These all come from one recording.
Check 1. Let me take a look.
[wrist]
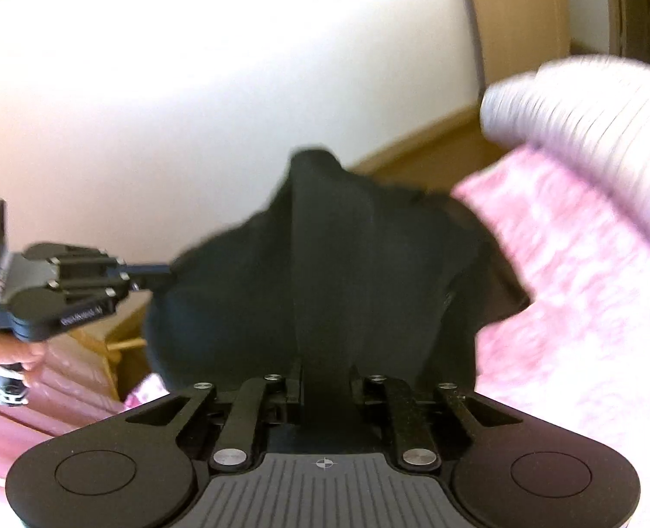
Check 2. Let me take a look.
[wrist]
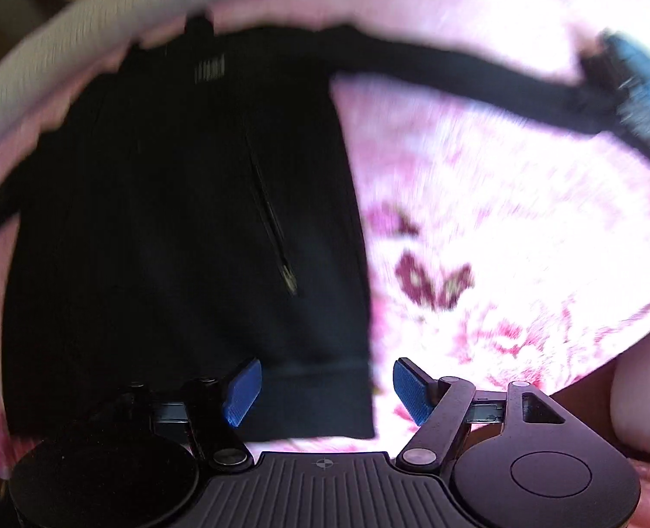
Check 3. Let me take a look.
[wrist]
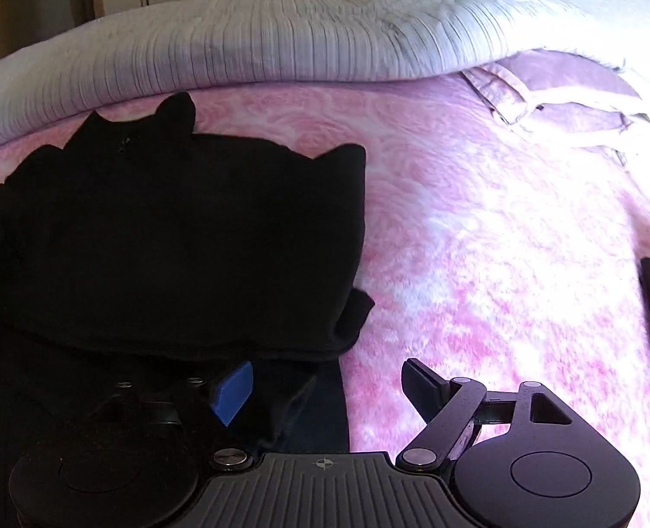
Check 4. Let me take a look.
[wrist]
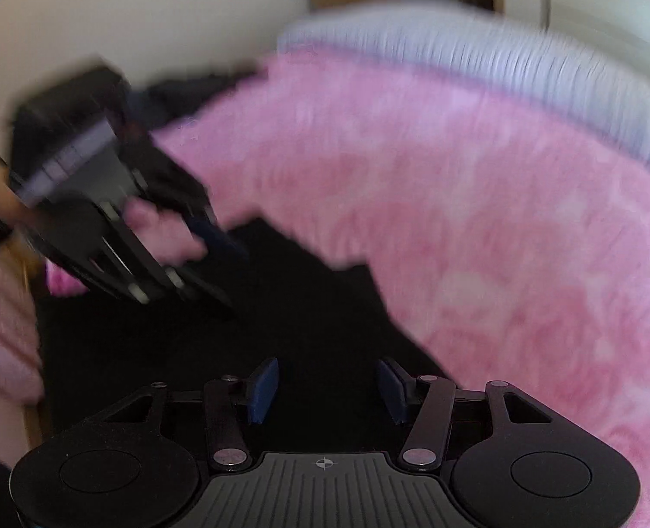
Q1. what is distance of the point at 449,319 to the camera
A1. 247 mm

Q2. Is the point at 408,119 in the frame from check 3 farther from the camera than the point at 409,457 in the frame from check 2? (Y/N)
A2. Y

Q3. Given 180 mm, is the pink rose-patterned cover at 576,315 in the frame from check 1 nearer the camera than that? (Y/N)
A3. N

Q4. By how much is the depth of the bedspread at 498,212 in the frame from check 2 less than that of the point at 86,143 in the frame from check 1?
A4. 480 mm

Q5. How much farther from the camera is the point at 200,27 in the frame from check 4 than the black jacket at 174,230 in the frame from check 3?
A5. 996 mm

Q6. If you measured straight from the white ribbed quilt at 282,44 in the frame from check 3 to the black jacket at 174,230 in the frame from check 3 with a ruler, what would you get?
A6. 343 mm

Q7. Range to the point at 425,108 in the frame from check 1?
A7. 1164 mm

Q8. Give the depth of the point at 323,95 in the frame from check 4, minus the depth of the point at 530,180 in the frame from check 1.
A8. 242 mm

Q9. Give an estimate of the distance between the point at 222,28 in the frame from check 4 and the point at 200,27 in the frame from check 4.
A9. 127 mm

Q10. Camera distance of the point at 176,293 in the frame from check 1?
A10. 229 mm

